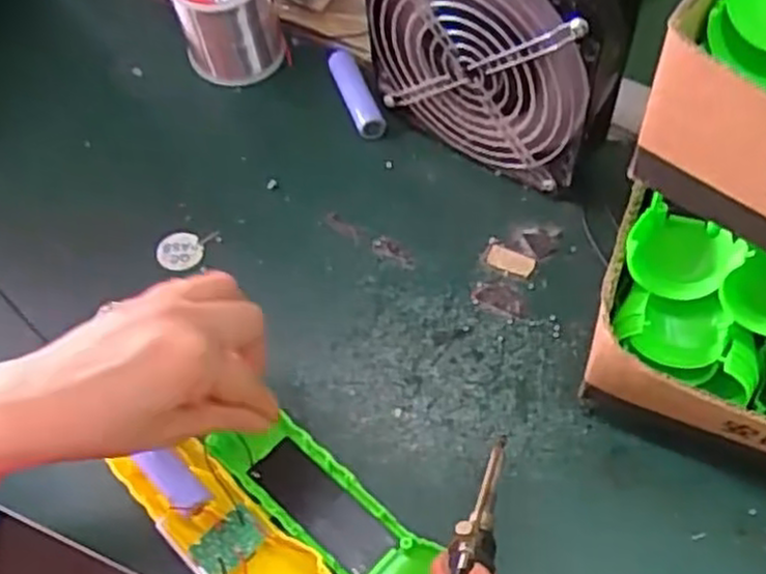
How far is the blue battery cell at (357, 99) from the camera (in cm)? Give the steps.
Endpoints: (333, 49), (378, 139)
Physical size ≈ 7.0 cm
Apparent size = √((378 - 333)² + (139 - 49)²) = 101 px
Focal length ≈ 790 px
Depth = focal length · physical size / apparent size = 790 · 7.0 / 101 = 54.8 cm
